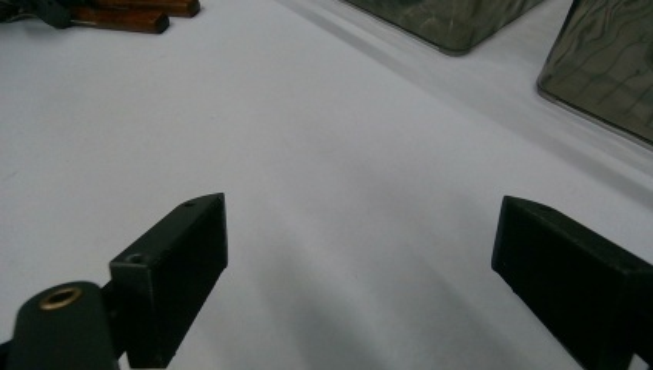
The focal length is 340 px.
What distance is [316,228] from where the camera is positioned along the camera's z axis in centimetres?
14.0

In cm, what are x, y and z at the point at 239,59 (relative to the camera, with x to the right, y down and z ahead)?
(-5.6, -8.2, 21.5)

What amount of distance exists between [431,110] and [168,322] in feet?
0.495

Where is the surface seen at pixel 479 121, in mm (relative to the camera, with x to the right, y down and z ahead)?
(75, -32, 163)

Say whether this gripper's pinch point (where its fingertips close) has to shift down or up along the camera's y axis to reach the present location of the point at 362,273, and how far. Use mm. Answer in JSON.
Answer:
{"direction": "down", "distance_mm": 25}

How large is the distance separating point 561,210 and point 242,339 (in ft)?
0.431

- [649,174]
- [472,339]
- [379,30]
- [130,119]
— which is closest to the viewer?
[472,339]

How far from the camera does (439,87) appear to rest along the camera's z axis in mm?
180

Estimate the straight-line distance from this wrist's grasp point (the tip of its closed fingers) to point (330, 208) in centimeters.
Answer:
3.3

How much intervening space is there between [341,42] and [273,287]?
15.9cm

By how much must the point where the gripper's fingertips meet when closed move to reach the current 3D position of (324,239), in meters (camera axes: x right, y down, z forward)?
(-0.010, 0.014, 0.024)

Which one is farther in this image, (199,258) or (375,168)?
(375,168)

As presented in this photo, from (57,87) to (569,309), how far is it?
11.43 inches

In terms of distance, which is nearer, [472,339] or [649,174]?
[472,339]

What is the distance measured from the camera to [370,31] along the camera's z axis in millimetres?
216

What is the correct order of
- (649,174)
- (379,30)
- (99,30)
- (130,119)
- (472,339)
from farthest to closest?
1. (99,30)
2. (379,30)
3. (130,119)
4. (649,174)
5. (472,339)

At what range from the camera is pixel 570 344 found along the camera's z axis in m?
0.071

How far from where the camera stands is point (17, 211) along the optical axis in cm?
16.4

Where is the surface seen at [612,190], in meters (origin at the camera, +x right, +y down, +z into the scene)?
(0.116, 0.002, 0.134)

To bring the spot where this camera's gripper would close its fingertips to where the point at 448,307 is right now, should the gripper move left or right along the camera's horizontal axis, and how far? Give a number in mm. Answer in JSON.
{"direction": "right", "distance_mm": 34}

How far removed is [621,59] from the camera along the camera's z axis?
135 millimetres

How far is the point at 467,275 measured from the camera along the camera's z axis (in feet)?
0.399

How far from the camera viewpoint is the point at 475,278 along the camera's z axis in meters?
0.121

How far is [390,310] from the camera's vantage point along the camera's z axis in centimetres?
11.8

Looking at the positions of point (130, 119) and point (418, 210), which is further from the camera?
point (130, 119)

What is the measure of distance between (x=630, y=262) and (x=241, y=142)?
0.506ft

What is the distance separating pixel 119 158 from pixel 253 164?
0.076 metres
